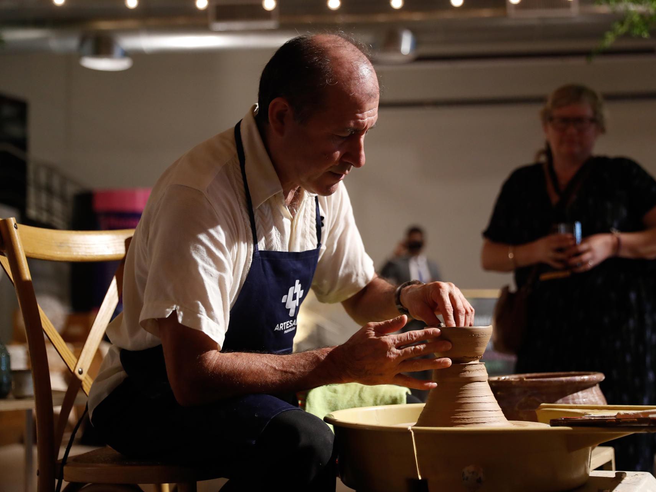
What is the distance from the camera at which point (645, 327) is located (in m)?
2.45

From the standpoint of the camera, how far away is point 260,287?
1.56m

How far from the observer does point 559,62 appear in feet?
30.3

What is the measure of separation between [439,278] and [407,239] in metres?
0.66

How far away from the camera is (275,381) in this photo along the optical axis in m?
1.37

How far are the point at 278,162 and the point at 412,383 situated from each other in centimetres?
61

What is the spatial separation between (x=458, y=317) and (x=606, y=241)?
1079 millimetres

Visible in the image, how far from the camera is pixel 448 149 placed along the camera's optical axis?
9683 mm

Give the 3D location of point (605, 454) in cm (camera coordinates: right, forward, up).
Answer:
(68, 170, -51)

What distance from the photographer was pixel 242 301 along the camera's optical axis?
1.54 metres

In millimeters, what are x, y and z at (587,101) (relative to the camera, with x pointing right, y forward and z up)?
(973, 2607, 543)

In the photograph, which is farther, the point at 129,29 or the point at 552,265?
the point at 129,29

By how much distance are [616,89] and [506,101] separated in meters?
1.46

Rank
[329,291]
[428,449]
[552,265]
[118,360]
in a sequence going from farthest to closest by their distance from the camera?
1. [552,265]
2. [329,291]
3. [118,360]
4. [428,449]

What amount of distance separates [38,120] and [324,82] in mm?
9886

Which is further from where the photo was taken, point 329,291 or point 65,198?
point 65,198

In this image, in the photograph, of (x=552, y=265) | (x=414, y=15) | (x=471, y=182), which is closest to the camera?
(x=552, y=265)

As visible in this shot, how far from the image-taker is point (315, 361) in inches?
54.7

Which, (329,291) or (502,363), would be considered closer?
(329,291)

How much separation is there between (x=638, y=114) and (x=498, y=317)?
25.6 feet

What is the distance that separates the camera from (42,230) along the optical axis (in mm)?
1761

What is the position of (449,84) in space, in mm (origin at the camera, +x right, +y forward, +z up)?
(1696, 9737, 2251)

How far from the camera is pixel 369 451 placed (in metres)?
1.31
